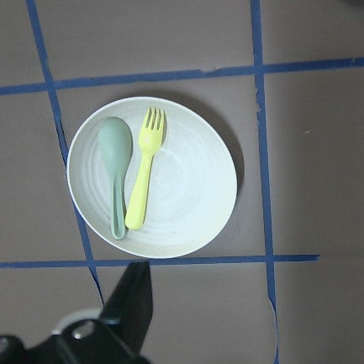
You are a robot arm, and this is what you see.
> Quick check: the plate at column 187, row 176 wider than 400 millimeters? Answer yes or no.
No
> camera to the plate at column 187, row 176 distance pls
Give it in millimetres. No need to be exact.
472 millimeters
